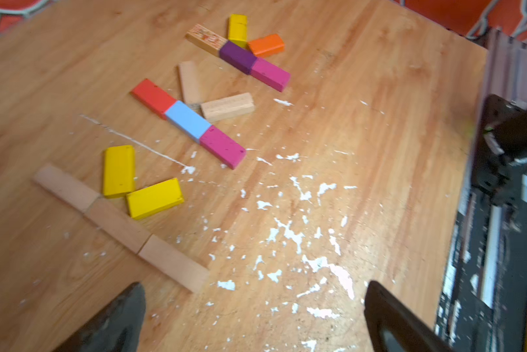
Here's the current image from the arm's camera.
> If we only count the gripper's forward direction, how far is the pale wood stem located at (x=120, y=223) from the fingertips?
approximately 13.3 centimetres
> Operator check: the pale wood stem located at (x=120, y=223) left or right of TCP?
left
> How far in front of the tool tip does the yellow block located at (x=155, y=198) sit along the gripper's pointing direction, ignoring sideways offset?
approximately 15.6 centimetres
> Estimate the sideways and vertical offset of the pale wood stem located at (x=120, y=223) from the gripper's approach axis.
left 15.2 centimetres / down 7.7 centimetres
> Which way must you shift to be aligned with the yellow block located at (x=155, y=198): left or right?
left
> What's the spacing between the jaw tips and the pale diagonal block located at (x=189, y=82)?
approximately 30.7 centimetres
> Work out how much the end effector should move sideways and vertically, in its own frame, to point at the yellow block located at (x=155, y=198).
left 11.8 centimetres / down 6.1 centimetres
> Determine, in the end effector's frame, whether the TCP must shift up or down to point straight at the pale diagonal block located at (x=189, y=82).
up
